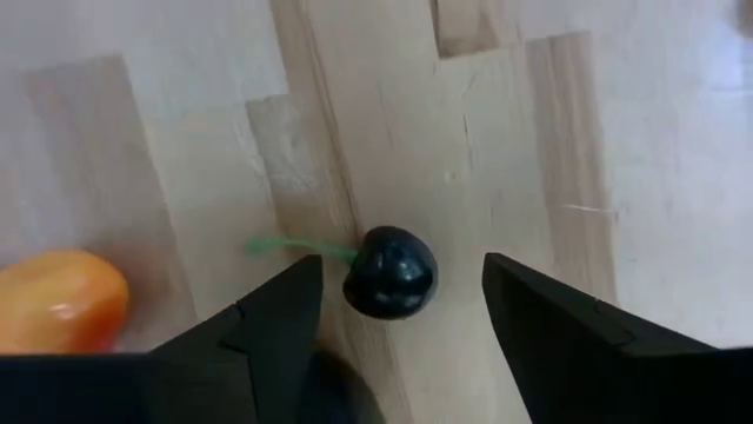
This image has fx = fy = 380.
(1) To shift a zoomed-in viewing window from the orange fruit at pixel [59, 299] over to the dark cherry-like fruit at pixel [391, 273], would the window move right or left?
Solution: right
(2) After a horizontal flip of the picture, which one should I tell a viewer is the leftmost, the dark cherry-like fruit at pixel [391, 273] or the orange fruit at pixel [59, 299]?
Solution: the dark cherry-like fruit
